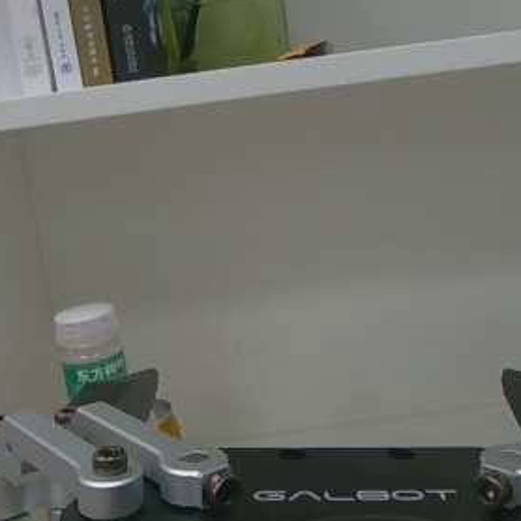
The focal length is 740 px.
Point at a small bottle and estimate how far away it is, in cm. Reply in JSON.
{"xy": [89, 327], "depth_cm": 47.3}
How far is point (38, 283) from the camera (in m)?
0.670
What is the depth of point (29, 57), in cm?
47.5
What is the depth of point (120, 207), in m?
0.682
